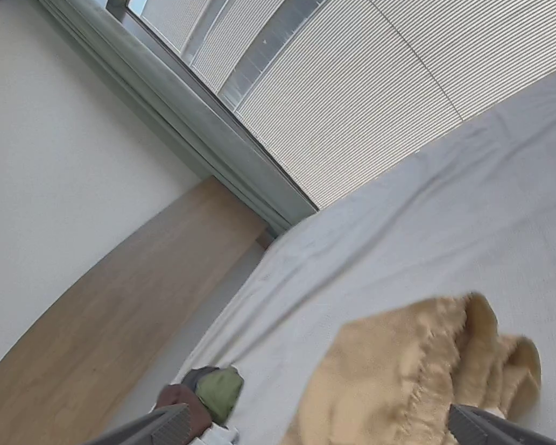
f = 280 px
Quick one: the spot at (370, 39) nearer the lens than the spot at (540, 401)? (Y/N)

N

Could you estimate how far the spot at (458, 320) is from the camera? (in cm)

About 13.2 cm

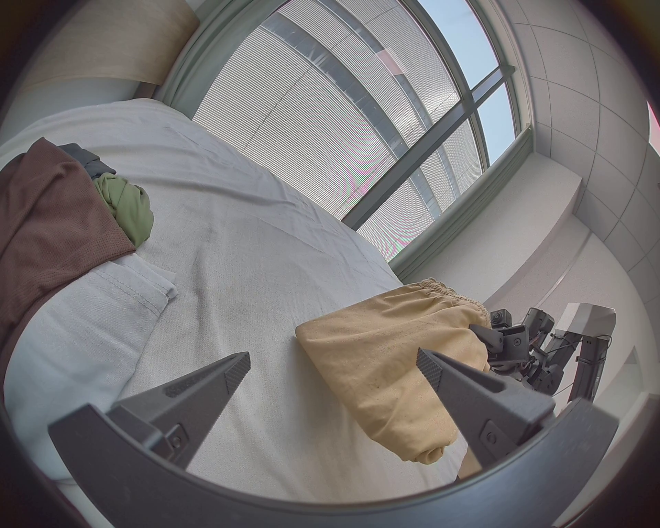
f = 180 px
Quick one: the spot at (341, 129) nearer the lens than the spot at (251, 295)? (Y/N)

N

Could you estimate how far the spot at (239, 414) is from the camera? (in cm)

About 14.1 cm

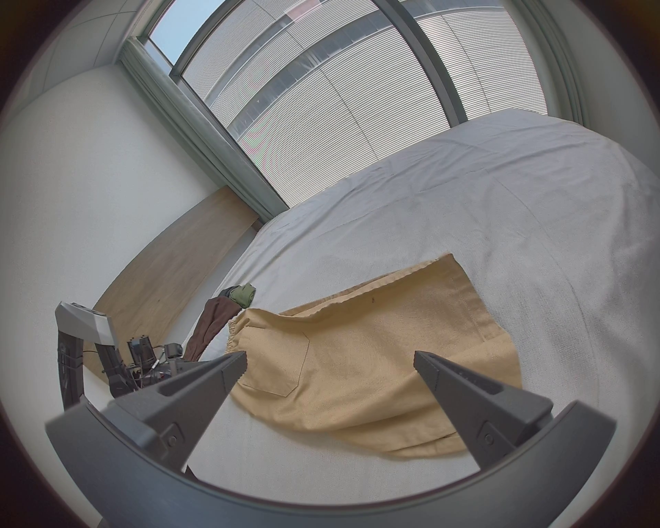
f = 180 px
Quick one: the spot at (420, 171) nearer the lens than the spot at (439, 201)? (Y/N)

N

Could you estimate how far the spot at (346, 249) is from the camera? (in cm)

About 45.2 cm

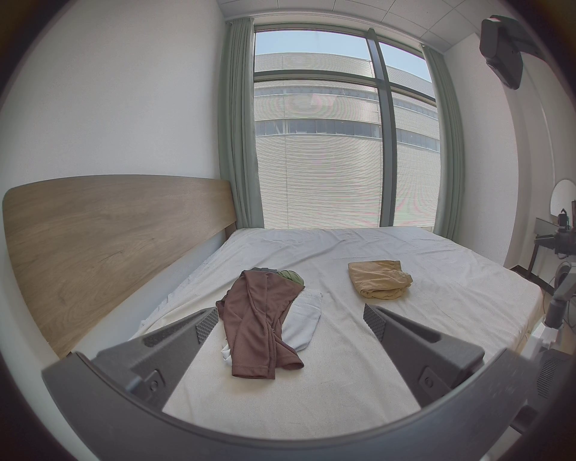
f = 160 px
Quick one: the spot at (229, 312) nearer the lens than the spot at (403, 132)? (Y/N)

Y

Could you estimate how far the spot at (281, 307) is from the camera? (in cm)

About 45.0 cm

